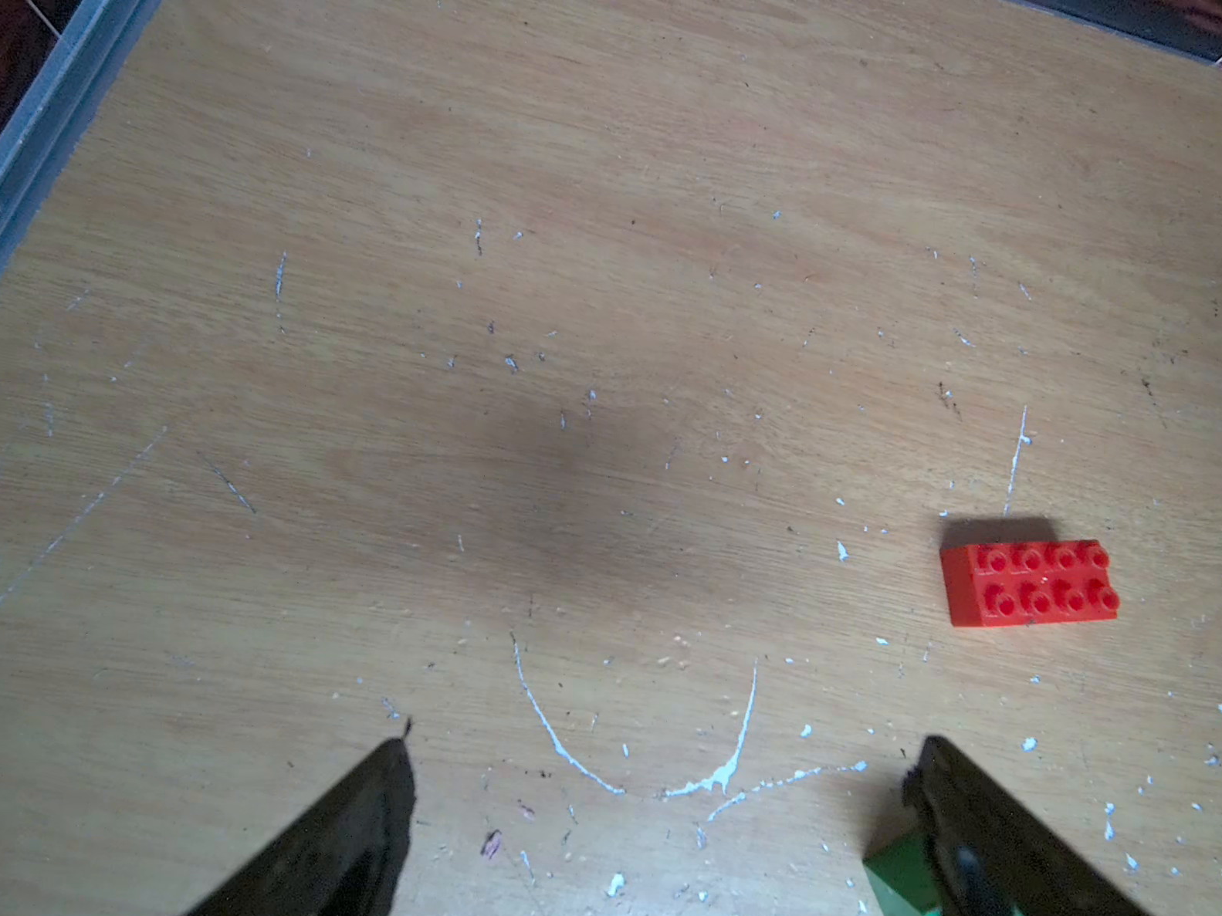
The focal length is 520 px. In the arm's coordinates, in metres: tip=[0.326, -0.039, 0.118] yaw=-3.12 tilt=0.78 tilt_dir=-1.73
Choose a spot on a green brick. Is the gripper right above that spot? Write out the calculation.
Green brick: pixel (895, 873)
Spot straight below the gripper: (602, 696)
Error right in the picture ≈ 0.107 m
Error up in the picture ≈ -0.057 m
Picture right, in the arm's axes = (cos(yaw), sin(yaw)) = (cos(-3.12), sin(-3.12)) = (-1.000, -0.022)
Picture up, in the arm's axes = (-sin(yaw), cos(yaw)) = (0.022, -1.000)
Move = error right · picture right + error up · picture up = 0.107 · (-1.000, -0.022) + (-0.057) · (0.022, -1.000) = (-0.108, 0.055) m
New position = tip + move = (0.326, -0.039) + (-0.108, 0.055) = (0.218, 0.016) m
Length of the move = √((-0.108)² + 0.055²) = 0.121 m
Lined up (within 0.02 m)? 0.121 ≥ 0.02, so no
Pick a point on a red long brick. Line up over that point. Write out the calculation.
Red long brick: pixel (1028, 582)
Spot straight below the gripper: (602, 696)
Error right in the picture ≈ 0.178 m
Error up in the picture ≈ 0.040 m
Picture right, in the arm's axes = (cos(yaw), sin(yaw)) = (cos(-3.12), sin(-3.12)) = (-1.000, -0.022)
Picture up, in the arm's axes = (-sin(yaw), cos(yaw)) = (0.022, -1.000)
Move = error right · picture right + error up · picture up = 0.178 · (-1.000, -0.022) + 0.040 · (0.022, -1.000) = (-0.177, -0.044) m
New position = tip + move = (0.326, -0.039) + (-0.177, -0.044) = (0.149, -0.083) m
Length of the move = √((-0.177)² + (-0.044)²) = 0.182 m
Lined up before moving (within 0.02 m)? 0.182 ≥ 0.02, so no
